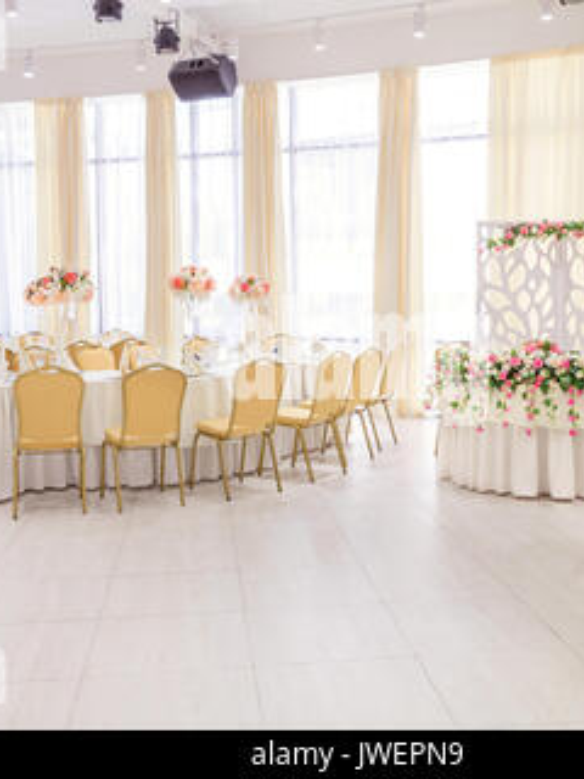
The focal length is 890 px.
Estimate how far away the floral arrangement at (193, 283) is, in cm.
727.0
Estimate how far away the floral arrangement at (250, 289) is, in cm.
800.0
